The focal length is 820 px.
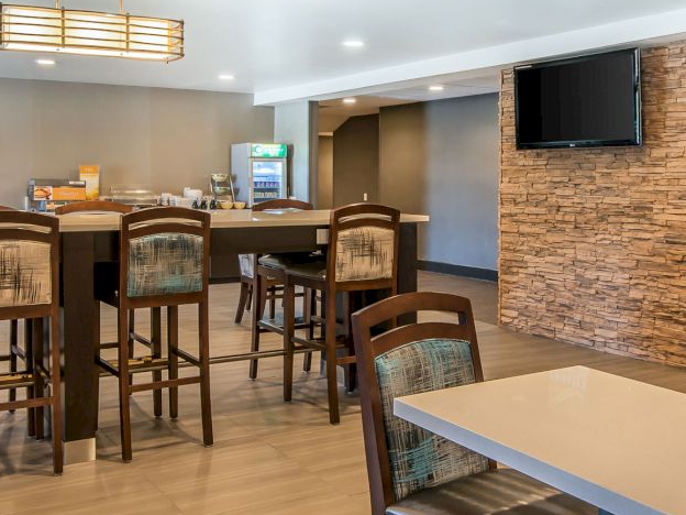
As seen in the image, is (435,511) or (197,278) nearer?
(435,511)

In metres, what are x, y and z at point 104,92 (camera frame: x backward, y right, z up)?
(-9.62, -2.76, 1.91)

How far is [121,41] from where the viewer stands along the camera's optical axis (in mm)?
4638

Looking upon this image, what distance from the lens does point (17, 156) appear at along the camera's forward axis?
30.1 ft

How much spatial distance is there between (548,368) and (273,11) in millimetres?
3047

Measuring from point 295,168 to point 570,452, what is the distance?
29.1ft

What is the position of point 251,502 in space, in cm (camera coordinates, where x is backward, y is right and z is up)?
(-322, -36, -96)

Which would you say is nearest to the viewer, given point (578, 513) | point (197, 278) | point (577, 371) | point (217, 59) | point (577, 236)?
point (578, 513)

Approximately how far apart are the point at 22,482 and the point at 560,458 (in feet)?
8.72

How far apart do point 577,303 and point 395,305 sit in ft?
15.1

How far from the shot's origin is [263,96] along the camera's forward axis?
10555 mm

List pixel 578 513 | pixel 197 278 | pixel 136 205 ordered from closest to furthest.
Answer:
1. pixel 578 513
2. pixel 197 278
3. pixel 136 205

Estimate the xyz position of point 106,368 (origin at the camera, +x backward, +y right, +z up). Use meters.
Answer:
(-3.87, -1.11, -0.52)

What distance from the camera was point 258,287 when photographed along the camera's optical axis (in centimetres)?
532

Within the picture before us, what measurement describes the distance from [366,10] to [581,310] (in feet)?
9.21

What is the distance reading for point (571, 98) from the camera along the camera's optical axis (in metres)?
6.01

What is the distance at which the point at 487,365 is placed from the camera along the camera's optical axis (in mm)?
5543

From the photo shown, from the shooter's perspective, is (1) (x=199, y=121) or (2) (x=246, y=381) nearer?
(2) (x=246, y=381)

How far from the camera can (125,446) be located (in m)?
3.70

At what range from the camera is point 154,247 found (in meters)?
3.72

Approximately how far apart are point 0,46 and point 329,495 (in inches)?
118

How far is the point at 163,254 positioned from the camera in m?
3.75

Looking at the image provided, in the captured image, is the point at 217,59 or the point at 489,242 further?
the point at 489,242
